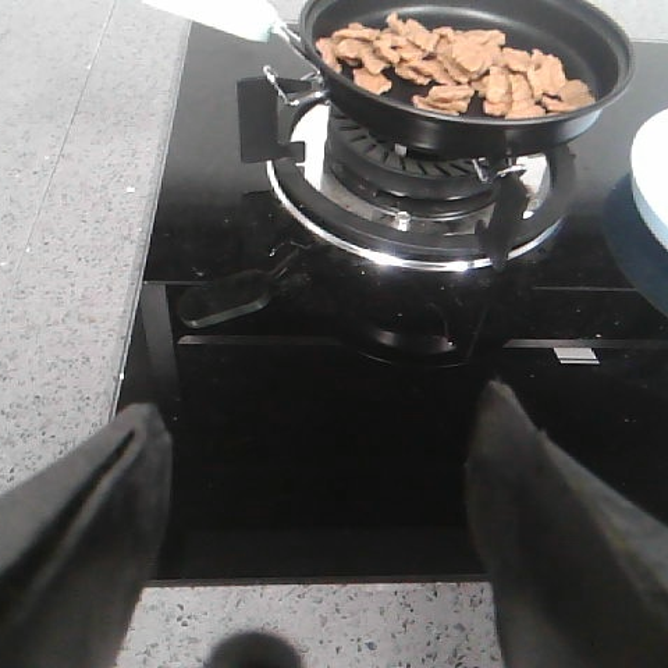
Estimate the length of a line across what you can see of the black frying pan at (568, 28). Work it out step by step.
Actual span ~ 14.3 cm
Edges: (324, 79), (629, 79)
Span in the image = 629 - 324 = 305 px
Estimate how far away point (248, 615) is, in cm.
23.8
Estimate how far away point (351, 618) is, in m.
0.240
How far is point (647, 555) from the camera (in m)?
0.073
